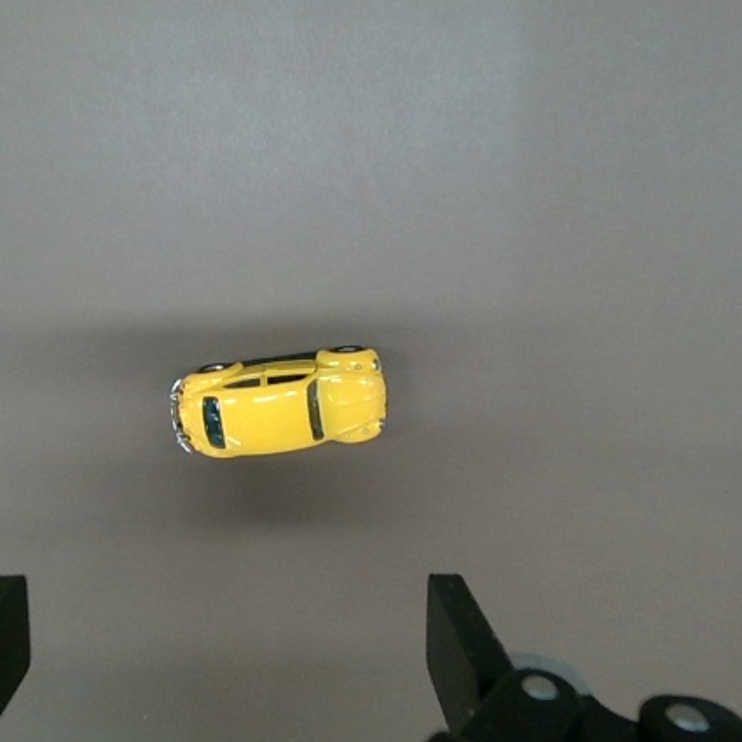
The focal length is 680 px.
Q: Let me know the depth of the car near x=276, y=402. Report lengths in inches. No need to be exact.
A: Around 13 inches.
Q: What is the true length of the car near x=276, y=402, not its size in pixels? Report lengths in inches. No need to be exact.
A: Around 4 inches.
Q: How wide is the car near x=276, y=402, for grasping purposes? Report lengths in inches. No need to be exact.
A: Around 2 inches.
